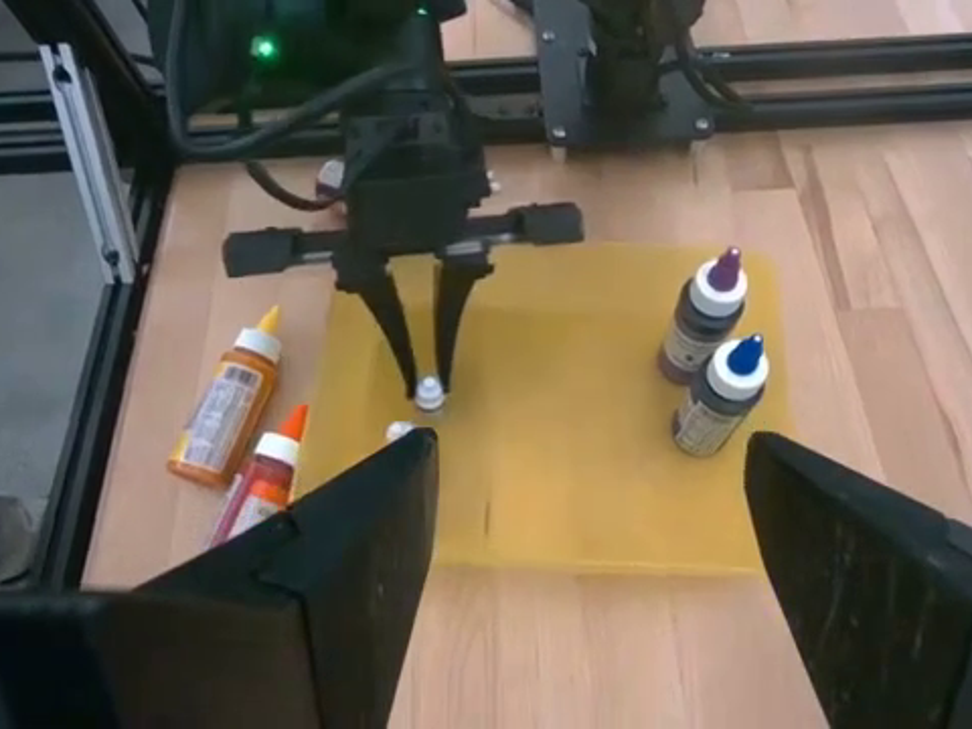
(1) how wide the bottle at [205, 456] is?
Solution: 3.2cm
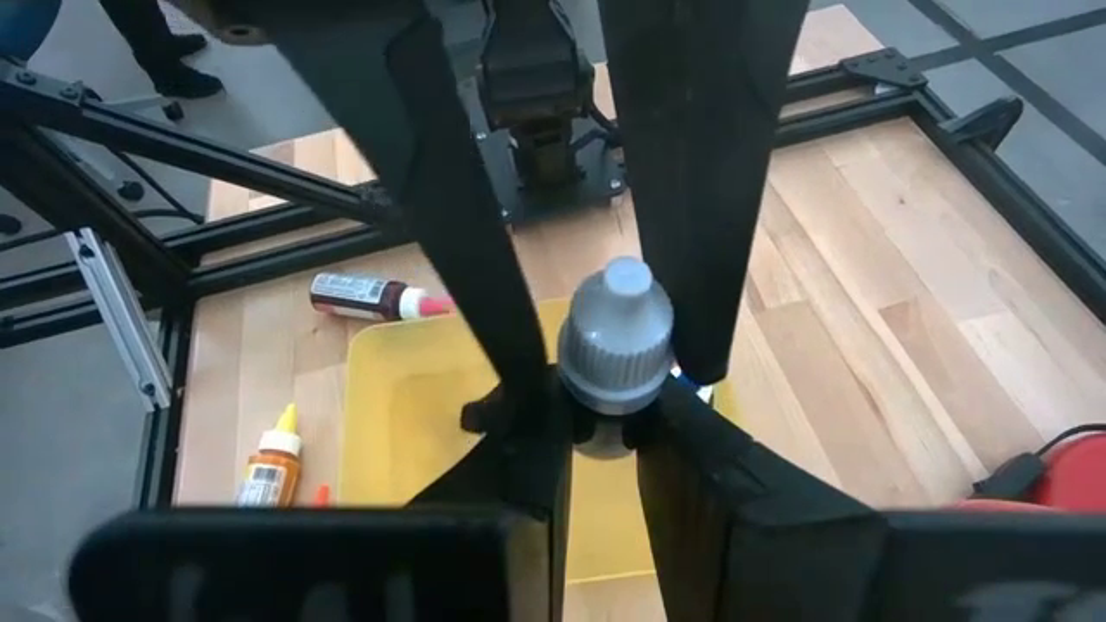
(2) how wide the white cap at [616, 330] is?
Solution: 1.7cm
